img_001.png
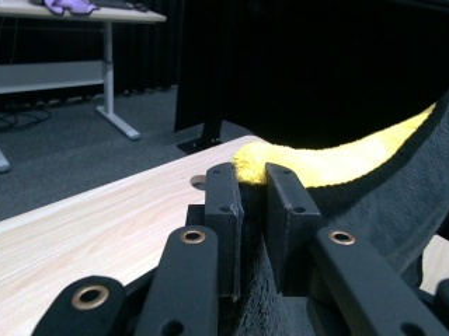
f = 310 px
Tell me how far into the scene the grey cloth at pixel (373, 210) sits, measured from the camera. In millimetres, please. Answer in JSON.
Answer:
{"result_mm": 151}
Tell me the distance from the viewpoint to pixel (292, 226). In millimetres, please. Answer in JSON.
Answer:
{"result_mm": 75}
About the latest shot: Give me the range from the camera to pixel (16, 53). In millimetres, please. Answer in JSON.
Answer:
{"result_mm": 1819}
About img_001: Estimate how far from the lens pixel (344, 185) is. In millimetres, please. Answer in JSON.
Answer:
{"result_mm": 140}
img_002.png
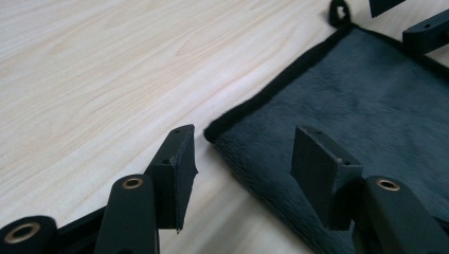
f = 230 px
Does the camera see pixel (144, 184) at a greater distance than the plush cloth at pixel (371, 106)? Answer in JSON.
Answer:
{"result": false}
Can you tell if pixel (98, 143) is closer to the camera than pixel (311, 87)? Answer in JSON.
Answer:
{"result": true}
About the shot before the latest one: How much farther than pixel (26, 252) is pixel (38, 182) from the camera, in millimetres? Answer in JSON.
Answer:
{"result_mm": 1127}
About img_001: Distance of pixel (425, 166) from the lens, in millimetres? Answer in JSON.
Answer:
{"result_mm": 166}
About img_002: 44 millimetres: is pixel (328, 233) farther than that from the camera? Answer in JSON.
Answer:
{"result": true}
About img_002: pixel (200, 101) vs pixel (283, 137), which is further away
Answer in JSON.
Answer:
{"result": "pixel (200, 101)"}
